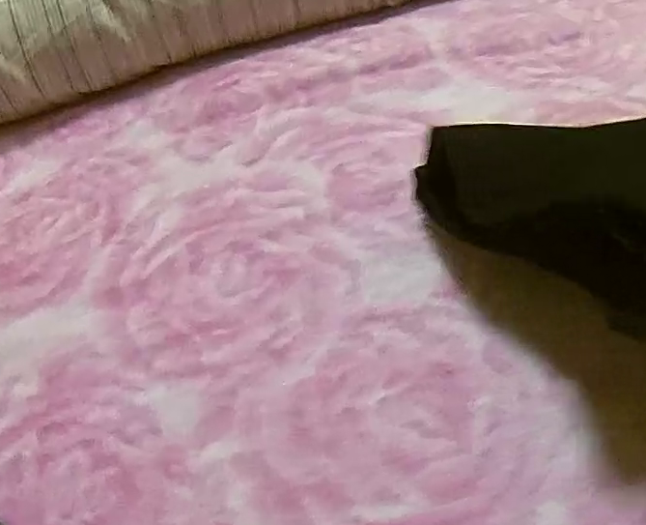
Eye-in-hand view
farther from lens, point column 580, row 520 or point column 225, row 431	point column 225, row 431
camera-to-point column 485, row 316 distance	366 millimetres
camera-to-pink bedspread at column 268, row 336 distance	386 millimetres
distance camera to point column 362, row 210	438 millimetres
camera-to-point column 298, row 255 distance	422 millimetres
